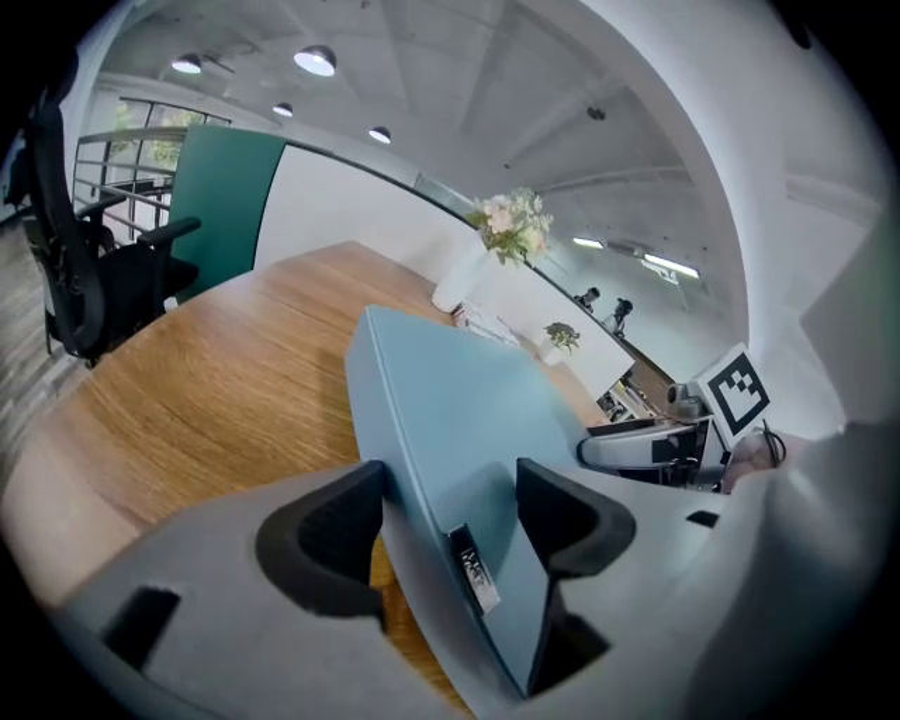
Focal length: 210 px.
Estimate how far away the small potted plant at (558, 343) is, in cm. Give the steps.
Actual span ≈ 13.6 cm
Endpoints: (554, 363), (564, 323)
Span in the image = √((564 − 554)² + (363 − 323)²) = 41 px
Depth = focal length × actual span ÷ span in the image = 210 × 13.6 ÷ 41 = 69.7 cm
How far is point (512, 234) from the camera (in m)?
0.38
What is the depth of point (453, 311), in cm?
52.0
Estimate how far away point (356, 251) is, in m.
0.52
